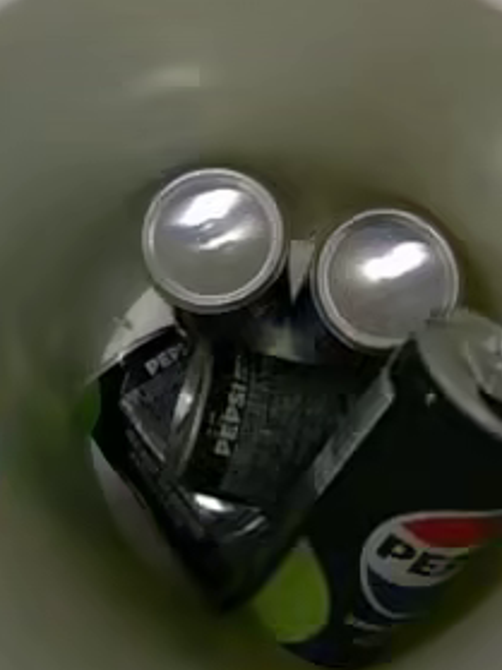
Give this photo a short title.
Pepsi cans in a bin
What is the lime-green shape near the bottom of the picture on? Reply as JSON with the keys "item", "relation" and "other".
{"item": "lime-green shape", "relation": "on", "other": "black Pepsi can"}
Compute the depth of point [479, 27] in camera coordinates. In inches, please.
About 8.5 inches
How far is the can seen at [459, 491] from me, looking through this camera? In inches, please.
About 10.2 inches
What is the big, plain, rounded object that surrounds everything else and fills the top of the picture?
A bin
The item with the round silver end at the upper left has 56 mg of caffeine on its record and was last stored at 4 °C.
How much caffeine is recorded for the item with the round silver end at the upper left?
Its recorded caffeine is 56 mg.
